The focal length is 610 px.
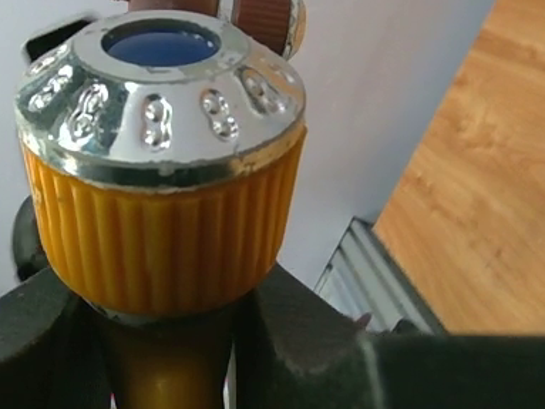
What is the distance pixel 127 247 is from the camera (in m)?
0.079

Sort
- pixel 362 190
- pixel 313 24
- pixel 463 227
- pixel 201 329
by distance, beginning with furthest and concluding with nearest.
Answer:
1. pixel 362 190
2. pixel 313 24
3. pixel 463 227
4. pixel 201 329

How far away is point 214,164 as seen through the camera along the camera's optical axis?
0.074m

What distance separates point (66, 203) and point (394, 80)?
2.350 ft

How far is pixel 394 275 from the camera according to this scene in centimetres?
70.5

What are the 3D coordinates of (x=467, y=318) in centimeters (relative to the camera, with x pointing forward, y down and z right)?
(57.5, 9.9, 17.0)

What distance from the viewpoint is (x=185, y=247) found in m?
0.080

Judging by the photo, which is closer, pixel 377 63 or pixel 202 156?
pixel 202 156

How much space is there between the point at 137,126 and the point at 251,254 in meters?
0.026

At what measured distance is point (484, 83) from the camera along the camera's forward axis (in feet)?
2.180

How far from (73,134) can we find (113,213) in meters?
0.011

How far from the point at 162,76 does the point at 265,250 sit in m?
0.029

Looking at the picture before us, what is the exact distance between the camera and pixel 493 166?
612 millimetres

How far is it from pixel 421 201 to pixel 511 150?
132mm

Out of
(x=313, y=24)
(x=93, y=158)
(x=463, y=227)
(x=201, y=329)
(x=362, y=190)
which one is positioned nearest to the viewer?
(x=93, y=158)

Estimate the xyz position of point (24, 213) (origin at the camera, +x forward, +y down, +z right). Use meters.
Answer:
(0.359, 0.006, -0.151)

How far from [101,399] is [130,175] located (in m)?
0.050

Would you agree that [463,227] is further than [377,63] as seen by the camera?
No

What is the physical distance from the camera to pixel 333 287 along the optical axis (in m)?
0.825

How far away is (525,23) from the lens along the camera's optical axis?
63.3 cm

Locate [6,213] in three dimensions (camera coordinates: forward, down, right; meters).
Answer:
(0.748, 0.012, -0.338)

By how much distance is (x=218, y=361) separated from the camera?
0.100 m
